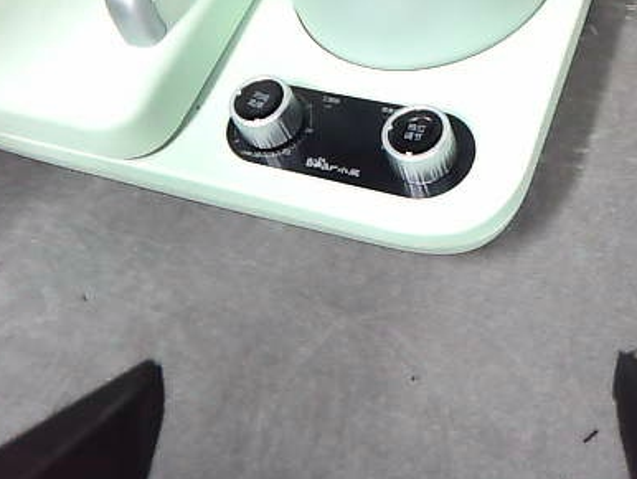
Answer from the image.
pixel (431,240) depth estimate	34.1 centimetres
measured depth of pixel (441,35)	36.1 centimetres
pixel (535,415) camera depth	33.9 centimetres
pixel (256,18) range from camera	43.1 centimetres
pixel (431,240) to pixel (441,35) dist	10.4 centimetres
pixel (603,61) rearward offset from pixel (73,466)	31.9 centimetres
